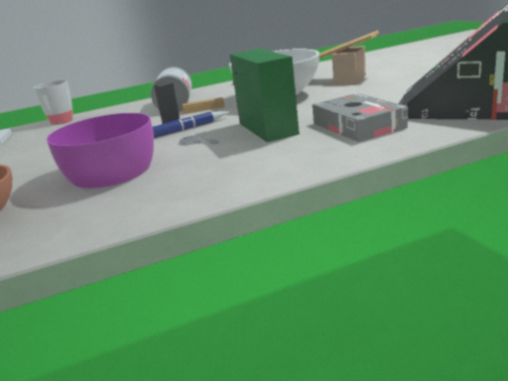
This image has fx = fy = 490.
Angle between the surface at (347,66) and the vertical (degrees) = 0
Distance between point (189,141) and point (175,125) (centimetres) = 6
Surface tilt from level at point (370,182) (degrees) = 90
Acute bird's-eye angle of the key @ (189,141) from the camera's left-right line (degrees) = 39
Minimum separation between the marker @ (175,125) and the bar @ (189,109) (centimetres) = 6
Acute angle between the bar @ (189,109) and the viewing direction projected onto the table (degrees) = 81
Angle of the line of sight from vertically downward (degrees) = 66
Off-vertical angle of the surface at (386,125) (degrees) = 0
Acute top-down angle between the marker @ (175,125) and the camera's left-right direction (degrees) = 29
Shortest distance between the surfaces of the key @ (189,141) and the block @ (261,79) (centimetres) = 5
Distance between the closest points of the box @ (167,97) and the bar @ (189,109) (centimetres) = 5
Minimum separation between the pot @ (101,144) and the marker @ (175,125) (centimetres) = 5
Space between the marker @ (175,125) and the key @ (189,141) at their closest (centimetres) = 3
